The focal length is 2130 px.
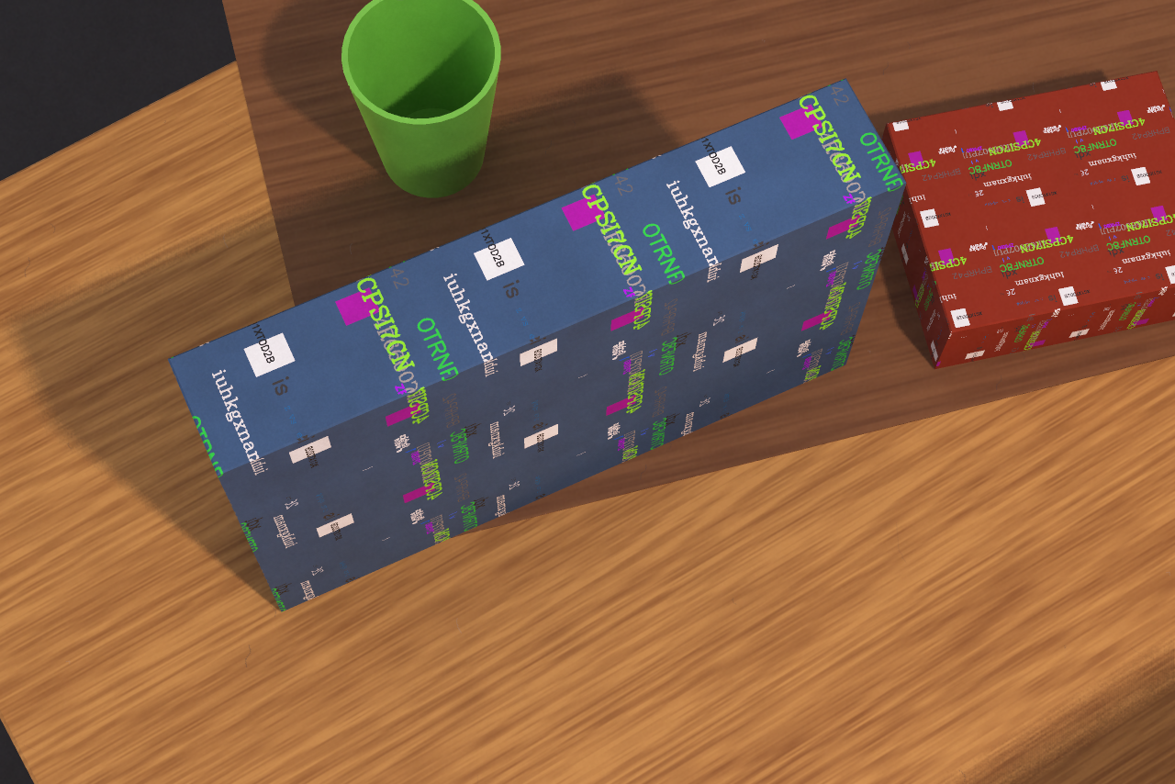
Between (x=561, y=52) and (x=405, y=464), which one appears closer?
(x=405, y=464)

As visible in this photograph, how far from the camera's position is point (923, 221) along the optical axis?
1054mm

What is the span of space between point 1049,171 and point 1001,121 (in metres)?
0.036

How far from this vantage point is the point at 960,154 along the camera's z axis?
106.8 centimetres

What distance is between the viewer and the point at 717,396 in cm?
103.1

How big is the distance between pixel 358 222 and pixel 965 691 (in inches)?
15.29

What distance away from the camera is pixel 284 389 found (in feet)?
2.791

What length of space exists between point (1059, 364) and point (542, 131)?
0.965 ft

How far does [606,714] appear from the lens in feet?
3.327

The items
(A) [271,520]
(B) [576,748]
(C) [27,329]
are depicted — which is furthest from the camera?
(C) [27,329]

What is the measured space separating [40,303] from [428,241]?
20.0 centimetres

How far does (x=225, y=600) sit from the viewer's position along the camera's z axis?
103.2 cm

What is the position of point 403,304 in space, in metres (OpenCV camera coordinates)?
(-0.075, -0.036, 0.865)

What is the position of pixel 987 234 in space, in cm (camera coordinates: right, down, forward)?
(19.8, -7.8, 105.2)

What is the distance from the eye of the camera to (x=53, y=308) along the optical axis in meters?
1.087

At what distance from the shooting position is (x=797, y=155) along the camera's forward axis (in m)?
0.891

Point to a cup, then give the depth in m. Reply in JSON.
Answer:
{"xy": [425, 82], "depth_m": 1.104}

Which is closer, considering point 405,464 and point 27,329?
point 405,464
